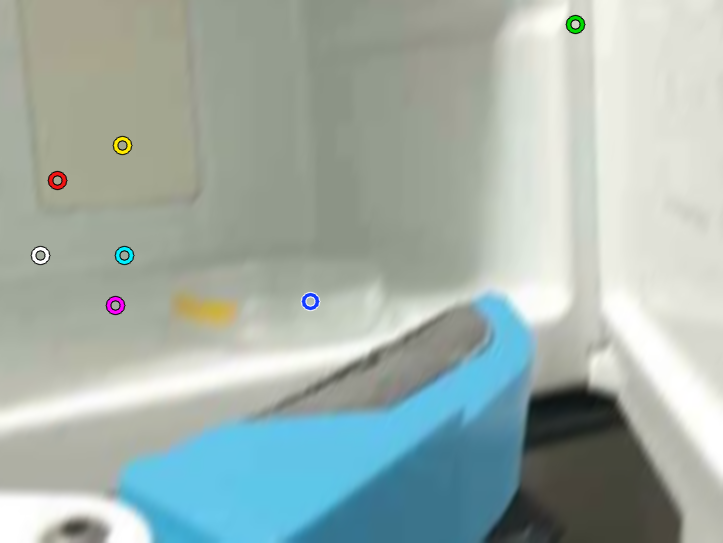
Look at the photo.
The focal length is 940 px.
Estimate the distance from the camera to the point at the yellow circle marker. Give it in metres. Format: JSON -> {"answer_m": 0.57}
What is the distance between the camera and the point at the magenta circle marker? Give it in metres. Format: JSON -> {"answer_m": 0.45}
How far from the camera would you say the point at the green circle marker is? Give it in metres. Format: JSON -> {"answer_m": 0.39}
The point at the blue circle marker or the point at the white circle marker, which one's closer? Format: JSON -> {"answer": "point at the blue circle marker"}
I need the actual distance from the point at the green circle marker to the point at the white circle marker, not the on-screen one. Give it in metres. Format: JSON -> {"answer_m": 0.34}
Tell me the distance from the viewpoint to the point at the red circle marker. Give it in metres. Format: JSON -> {"answer_m": 0.56}
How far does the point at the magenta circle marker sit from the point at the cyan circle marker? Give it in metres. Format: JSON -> {"answer_m": 0.13}
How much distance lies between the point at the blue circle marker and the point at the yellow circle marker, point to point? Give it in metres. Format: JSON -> {"answer_m": 0.26}
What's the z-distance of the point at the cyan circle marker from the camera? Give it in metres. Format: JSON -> {"answer_m": 0.58}
